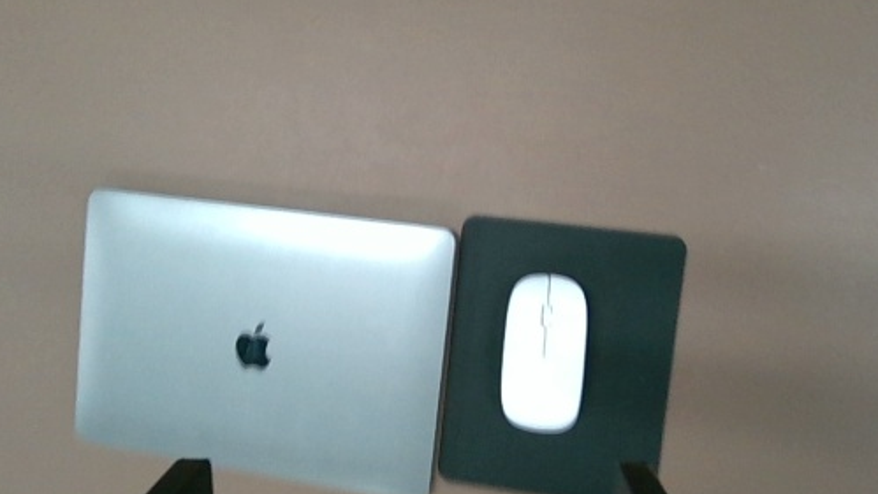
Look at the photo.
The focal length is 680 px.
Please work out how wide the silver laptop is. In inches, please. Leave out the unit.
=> 8.3
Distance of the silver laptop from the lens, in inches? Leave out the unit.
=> 20.9
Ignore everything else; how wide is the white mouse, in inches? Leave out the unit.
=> 2.3
